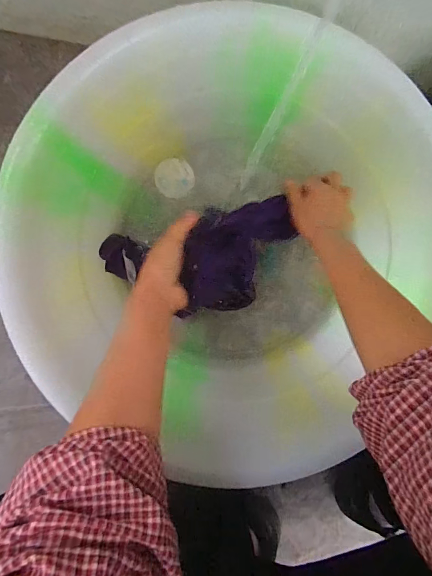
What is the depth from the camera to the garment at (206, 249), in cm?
46.7
